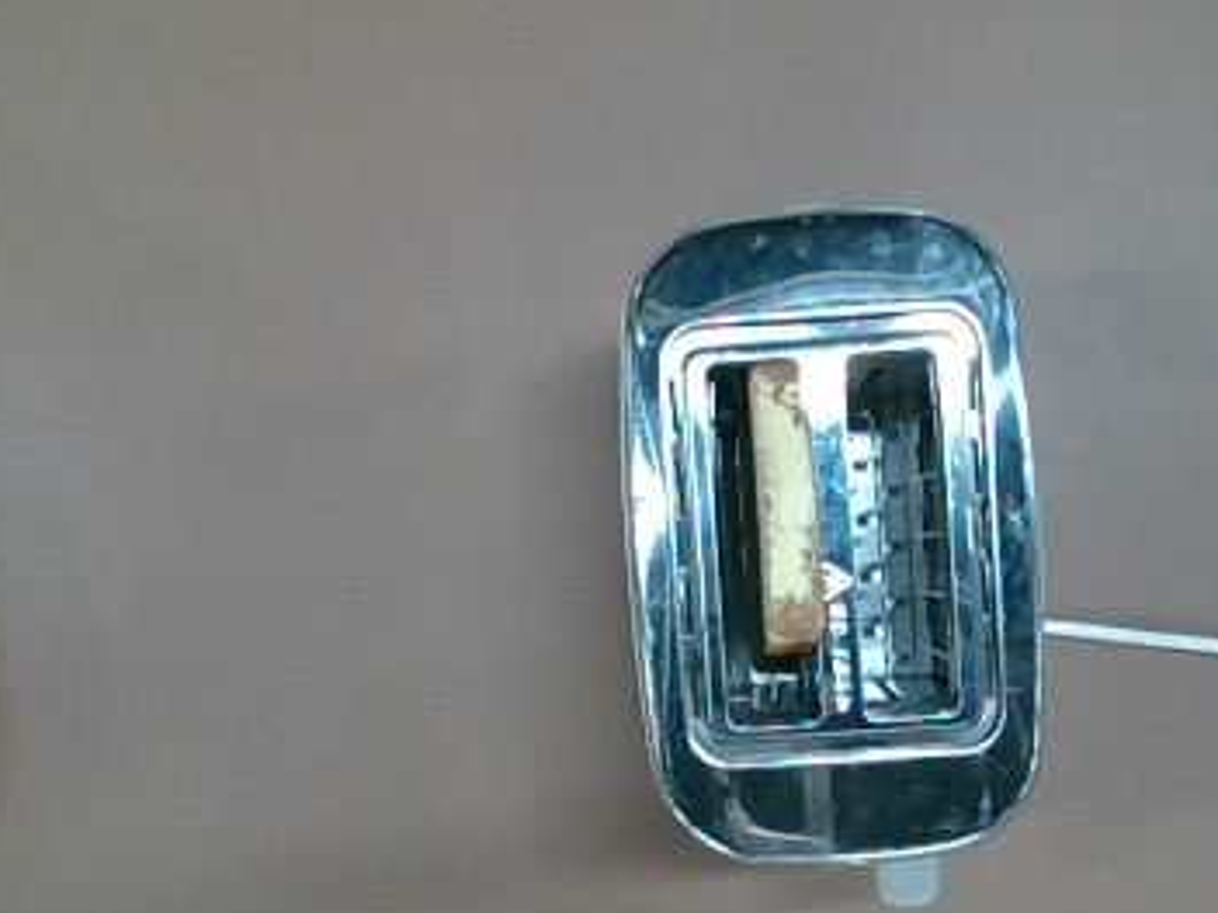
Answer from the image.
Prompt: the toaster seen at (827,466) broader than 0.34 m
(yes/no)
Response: no

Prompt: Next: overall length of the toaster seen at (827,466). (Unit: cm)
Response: 24.5 cm.

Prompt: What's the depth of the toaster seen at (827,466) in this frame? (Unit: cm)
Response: Around 50.7 cm.

